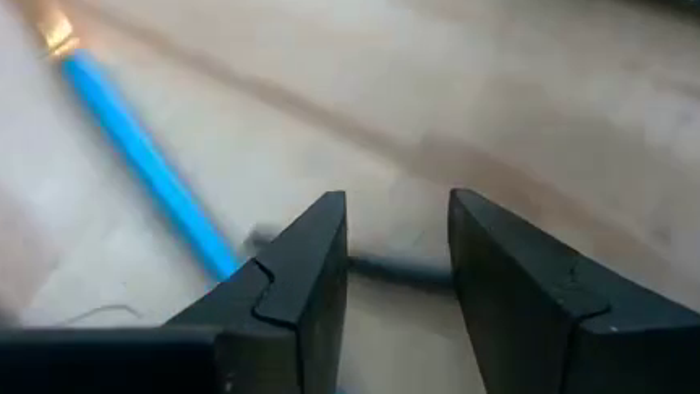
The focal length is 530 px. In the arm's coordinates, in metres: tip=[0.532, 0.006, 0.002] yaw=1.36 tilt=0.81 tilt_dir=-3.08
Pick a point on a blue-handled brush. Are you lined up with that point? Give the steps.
Blue-handled brush: pixel (141, 166)
Spot straight below the gripper: (417, 234)
Offset right in the image ≈ -0.070 m
Offset up in the image ≈ 0.021 m
Image right, in the arm's axes = (cos(yaw), sin(yaw)) = (cos(1.36), sin(1.36)) = (0.209, 0.978)
Image up, in the arm's axes = (-sin(yaw), cos(yaw)) = (-0.978, 0.209)
Move = offset right * image right + offset up * image up = -0.070 * (0.209, 0.978) + 0.021 * (-0.978, 0.209) = (-0.035, -0.064) m
Target = tip + move = (0.532, 0.006) + (-0.035, -0.064) = (0.497, -0.058) m
Length of the move = sqrt((-0.035)^2 + (-0.064)^2) = 0.073 m
Lined up (within 0.02 m)? 0.073 >= 0.02, so no
